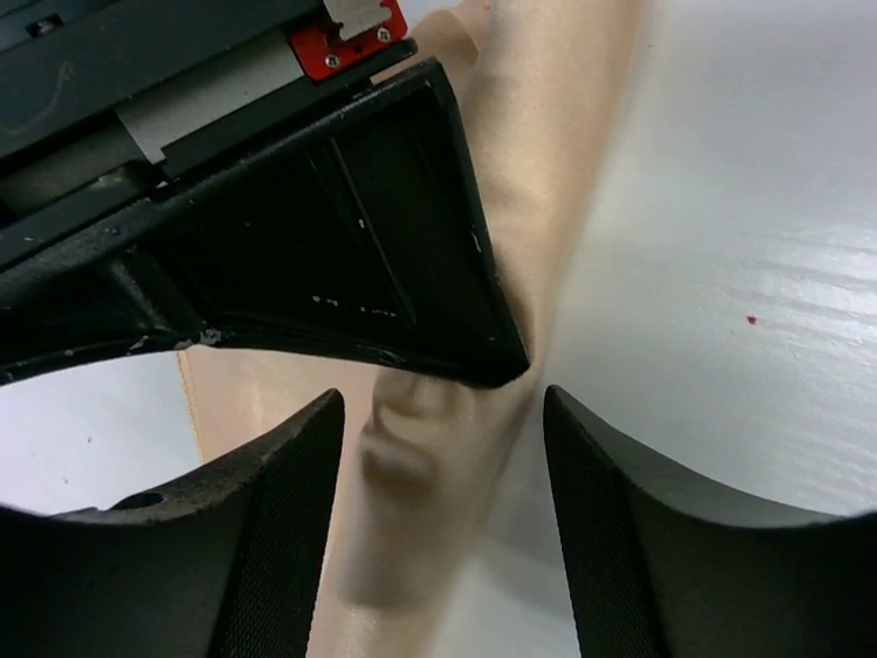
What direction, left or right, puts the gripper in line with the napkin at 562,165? Right.
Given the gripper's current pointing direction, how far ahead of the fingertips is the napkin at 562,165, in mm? Roughly 44 millimetres.
